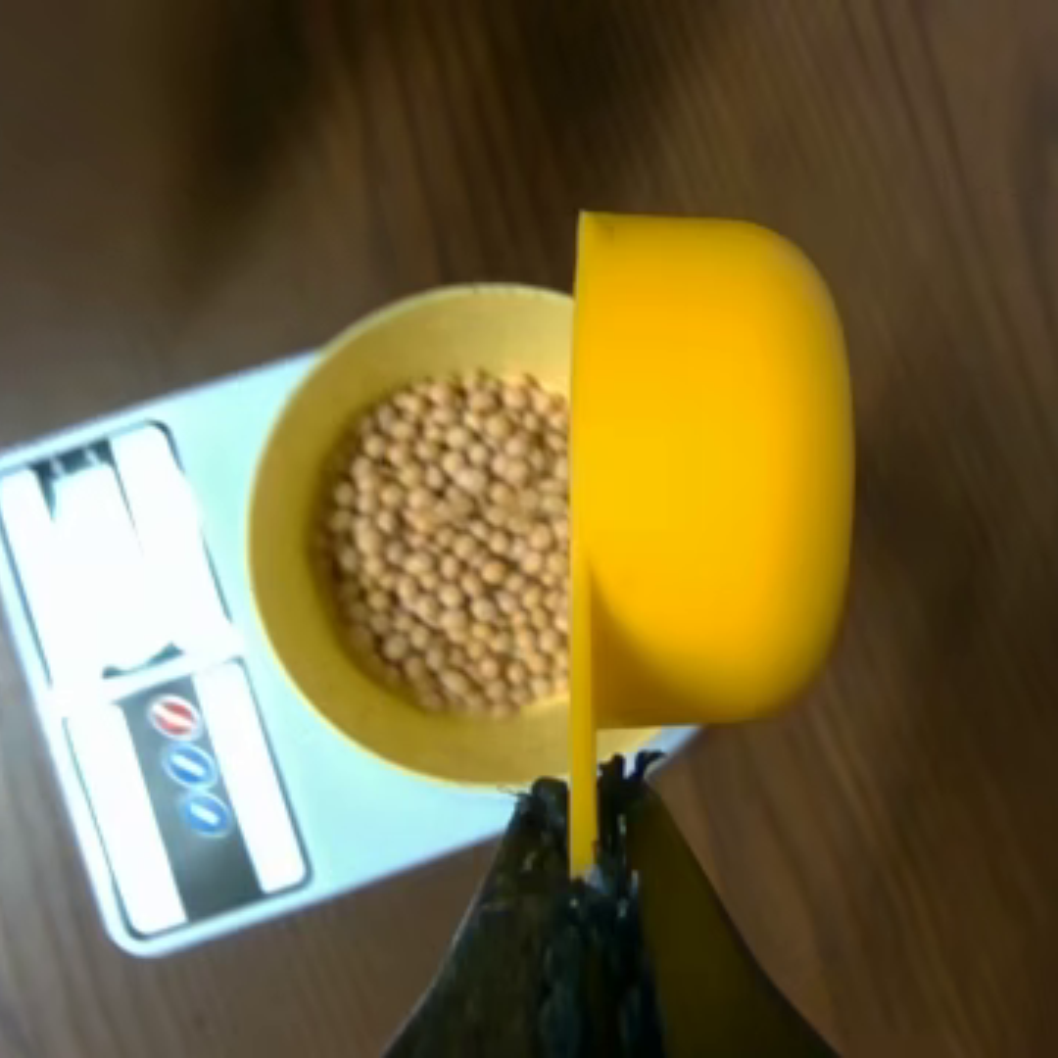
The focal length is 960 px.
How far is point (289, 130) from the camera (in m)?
0.304
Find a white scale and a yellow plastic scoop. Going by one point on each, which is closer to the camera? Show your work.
White scale: pixel (245, 818), depth ≈ 27.3 cm
Yellow plastic scoop: pixel (715, 415), depth ≈ 9.0 cm
Comparison: 9.0 < 27.3
Answer: yellow plastic scoop
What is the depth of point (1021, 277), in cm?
33.7
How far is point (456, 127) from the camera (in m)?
0.312
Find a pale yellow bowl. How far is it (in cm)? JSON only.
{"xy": [459, 327], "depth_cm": 23.7}
